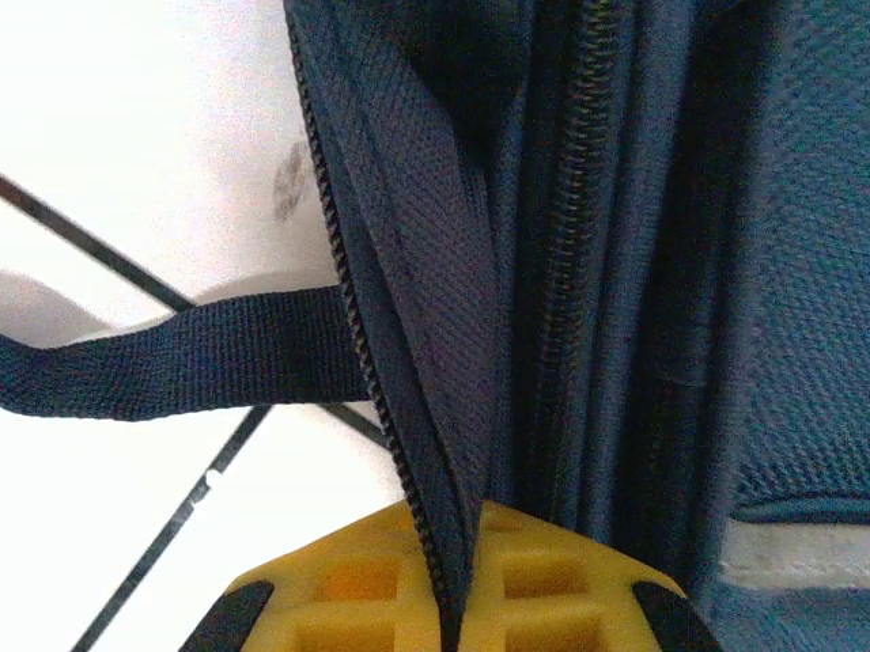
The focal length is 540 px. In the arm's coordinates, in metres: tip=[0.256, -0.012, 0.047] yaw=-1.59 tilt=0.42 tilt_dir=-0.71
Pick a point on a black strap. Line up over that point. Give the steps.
Black strap: pixel (178, 356)
Going straight down, the gripper lands at: (394, 445)
Gap right in the picture ≈ -0.047 m
Gap up in the picture ≈ 0.025 m
Picture right, in the arm's axes = (cos(yaw), sin(yaw)) = (cos(-1.59), sin(-1.59)) = (-0.019, -1.000)
Picture up, in the arm's axes = (-sin(yaw), cos(yaw)) = (1.000, -0.019)
Move = gap right × picture right + gap up × picture up = -0.047 × (-0.019, -1.000) + 0.025 × (1.000, -0.019) = (0.026, 0.047) m
Goal = tip + move = (0.256, -0.012) + (0.026, 0.047) = (0.282, 0.035) m
Distance to move = √(0.026² + 0.047²) = 0.054 m
Lined up already (within 0.02 m)? 0.054 ≥ 0.02, so no
